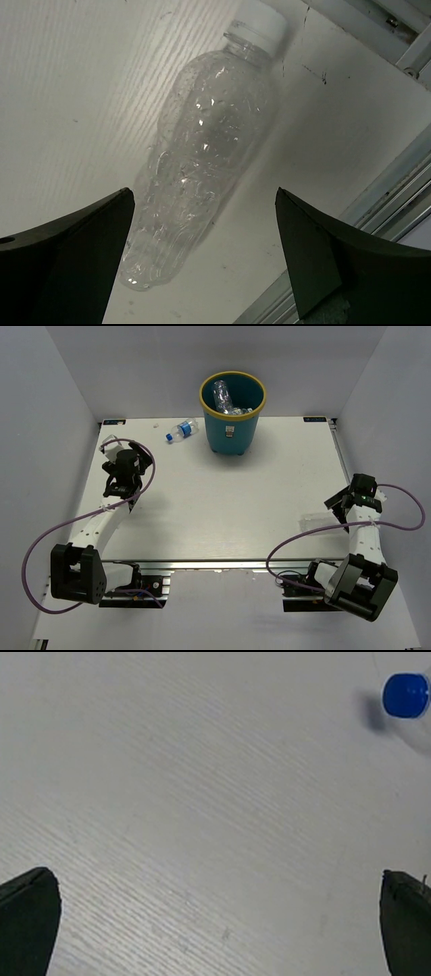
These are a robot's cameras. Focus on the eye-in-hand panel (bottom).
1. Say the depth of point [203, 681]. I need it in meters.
The camera is 0.381 m from point [203, 681].
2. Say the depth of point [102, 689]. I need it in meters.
The camera is 0.355 m from point [102, 689].
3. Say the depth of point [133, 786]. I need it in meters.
The camera is 0.344 m from point [133, 786].
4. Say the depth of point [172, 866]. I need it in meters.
The camera is 0.338 m from point [172, 866].
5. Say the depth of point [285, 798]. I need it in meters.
The camera is 0.377 m from point [285, 798].
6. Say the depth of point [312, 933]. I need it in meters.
The camera is 0.356 m from point [312, 933].
